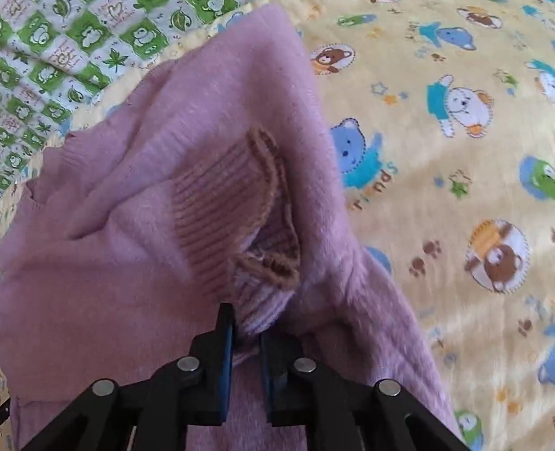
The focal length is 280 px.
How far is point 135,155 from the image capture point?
139 millimetres

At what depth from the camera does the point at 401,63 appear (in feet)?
0.38

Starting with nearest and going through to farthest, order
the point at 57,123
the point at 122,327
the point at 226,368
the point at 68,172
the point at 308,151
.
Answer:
1. the point at 226,368
2. the point at 308,151
3. the point at 122,327
4. the point at 68,172
5. the point at 57,123

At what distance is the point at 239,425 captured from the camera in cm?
9.9

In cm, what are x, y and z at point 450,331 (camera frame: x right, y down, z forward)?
(7.0, 4.0, 8.7)

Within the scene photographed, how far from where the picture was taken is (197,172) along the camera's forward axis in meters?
0.12

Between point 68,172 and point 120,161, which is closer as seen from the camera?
point 120,161

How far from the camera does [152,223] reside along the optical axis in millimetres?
123

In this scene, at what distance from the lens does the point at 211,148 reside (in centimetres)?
12.0

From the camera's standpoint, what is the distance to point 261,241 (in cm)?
10.2

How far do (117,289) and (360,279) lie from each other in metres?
0.12

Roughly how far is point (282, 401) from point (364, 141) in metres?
0.11

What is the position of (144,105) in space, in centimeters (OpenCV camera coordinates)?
(-9.3, -8.8, 16.8)

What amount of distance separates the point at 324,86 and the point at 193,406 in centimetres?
14.9

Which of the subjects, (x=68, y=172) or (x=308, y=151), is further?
(x=68, y=172)

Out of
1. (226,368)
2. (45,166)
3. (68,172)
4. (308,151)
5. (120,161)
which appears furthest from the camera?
(45,166)

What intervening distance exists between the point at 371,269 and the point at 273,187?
0.05 meters

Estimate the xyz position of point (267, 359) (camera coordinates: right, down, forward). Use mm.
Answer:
(-2, 41, 78)

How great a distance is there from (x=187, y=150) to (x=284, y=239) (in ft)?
0.23

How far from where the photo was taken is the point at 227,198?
11.1 centimetres

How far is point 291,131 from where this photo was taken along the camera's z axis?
10.1 cm

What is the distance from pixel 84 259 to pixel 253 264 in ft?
0.38
